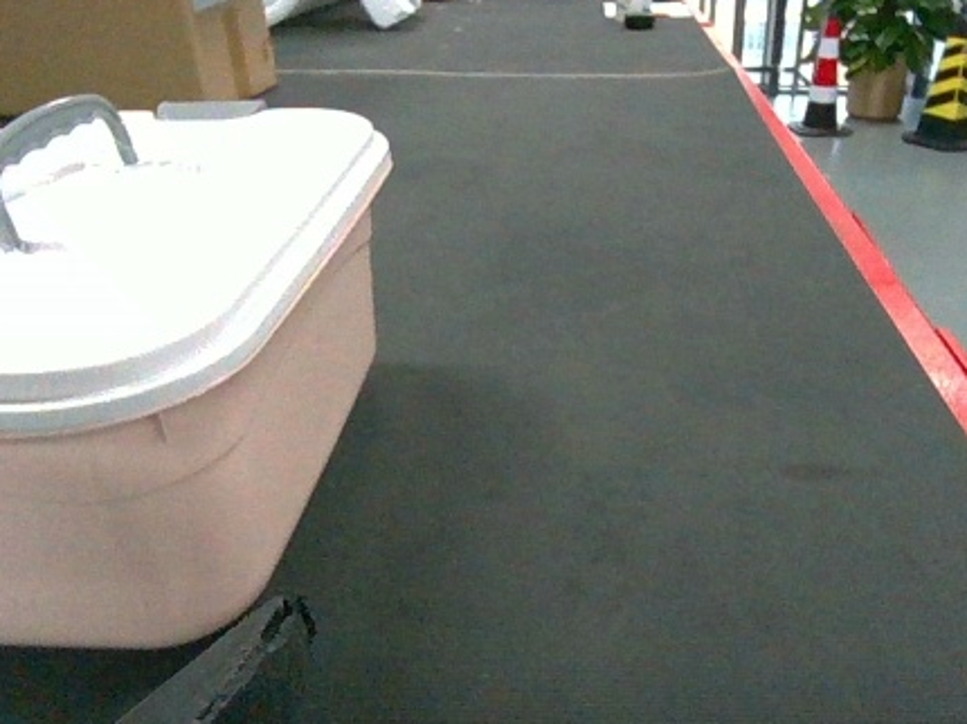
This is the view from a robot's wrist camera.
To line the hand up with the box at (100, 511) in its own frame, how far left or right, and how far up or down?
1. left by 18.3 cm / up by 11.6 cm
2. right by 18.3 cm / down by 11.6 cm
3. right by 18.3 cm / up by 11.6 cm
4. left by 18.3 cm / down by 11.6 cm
4.
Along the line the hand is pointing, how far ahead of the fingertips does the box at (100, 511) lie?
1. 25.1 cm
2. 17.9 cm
2.
